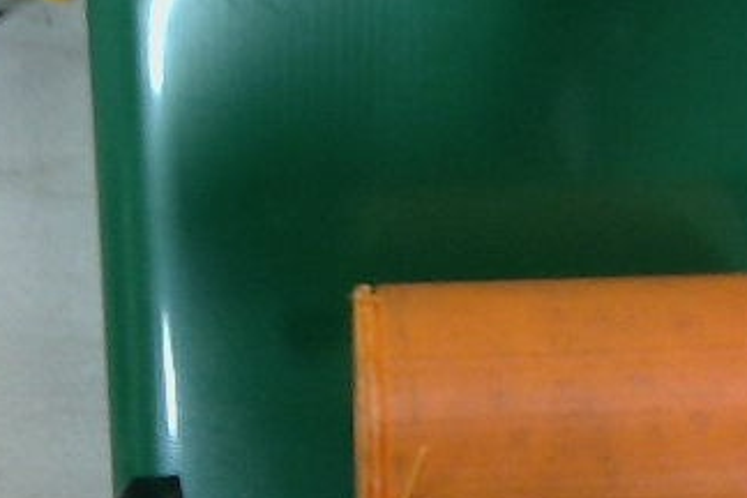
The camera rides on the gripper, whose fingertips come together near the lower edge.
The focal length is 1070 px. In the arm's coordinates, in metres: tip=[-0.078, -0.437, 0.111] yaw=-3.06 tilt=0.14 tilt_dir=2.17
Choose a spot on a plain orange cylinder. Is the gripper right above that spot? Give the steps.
Plain orange cylinder: pixel (542, 418)
Spot straight below the gripper: (498, 478)
Offset right in the picture ≈ 0.008 m
Offset up in the picture ≈ 0.008 m
Picture right, in the arm's axes = (cos(yaw), sin(yaw)) = (cos(-3.06), sin(-3.06)) = (-0.997, -0.082)
Picture up, in the arm's axes = (-sin(yaw), cos(yaw)) = (0.082, -0.997)
Move = offset right × picture right + offset up × picture up = 0.008 × (-0.997, -0.082) + 0.008 × (0.082, -0.997) = (-0.007, -0.009) m
Goal = tip + move = (-0.078, -0.437) + (-0.007, -0.009) = (-0.085, -0.446) m
Distance to move = √((-0.007)² + (-0.009)²) = 0.011 m
Lined up (within 0.02 m)? 0.011 < 0.02, so yes
